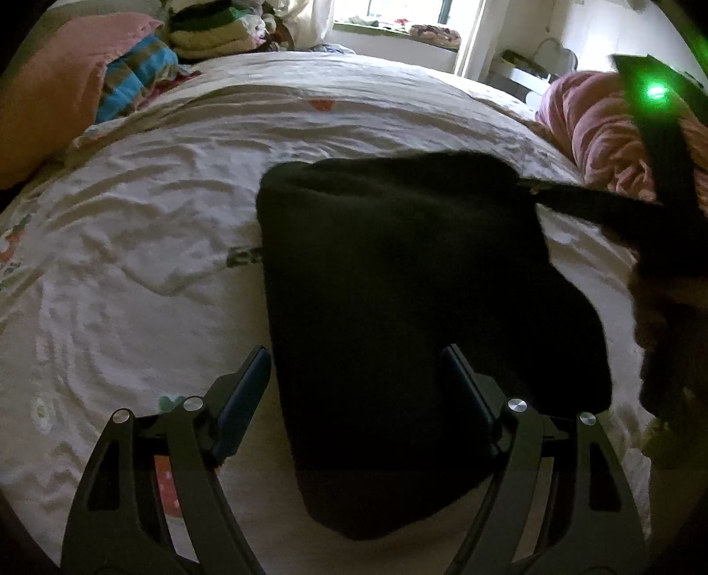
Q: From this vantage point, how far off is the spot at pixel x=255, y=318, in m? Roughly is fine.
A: 0.17 m
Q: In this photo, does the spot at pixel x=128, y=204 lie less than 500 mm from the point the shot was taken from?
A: Yes
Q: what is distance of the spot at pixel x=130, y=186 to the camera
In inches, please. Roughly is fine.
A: 9 in
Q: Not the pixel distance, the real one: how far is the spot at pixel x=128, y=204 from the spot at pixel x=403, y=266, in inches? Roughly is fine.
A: 11 in
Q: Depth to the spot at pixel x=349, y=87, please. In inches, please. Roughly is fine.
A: 22 in
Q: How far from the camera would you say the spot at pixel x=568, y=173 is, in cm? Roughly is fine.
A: 47 cm
